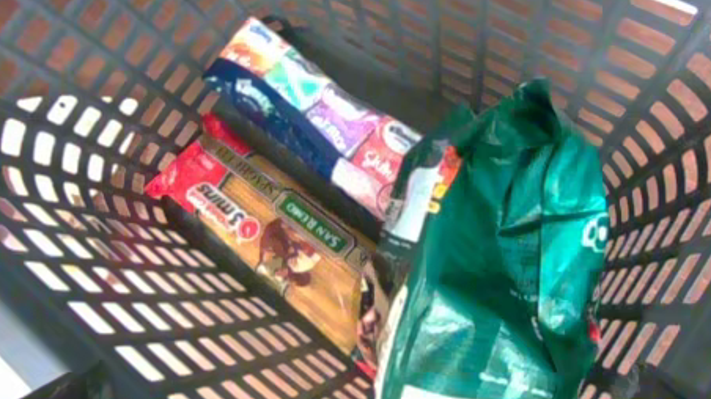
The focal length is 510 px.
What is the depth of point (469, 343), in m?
0.195
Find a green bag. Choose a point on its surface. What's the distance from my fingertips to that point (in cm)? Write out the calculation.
Where the fingertips would meet: at (370, 388), depth ≈ 9.5 cm
Green bag: at (486, 349), depth ≈ 19.4 cm
Ahead = object depth − fingertip depth = 19.4 − 9.5 = 9.9 cm
Right of the fingertips ≈ 4.4 cm
Down from the fingertips ≈ 2.2 cm
Distance = √(ahead² + right² + down²) = √(9.9² + 4.4² + 2.2²) = 11.1 cm
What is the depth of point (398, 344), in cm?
20.3
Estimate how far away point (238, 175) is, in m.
0.443
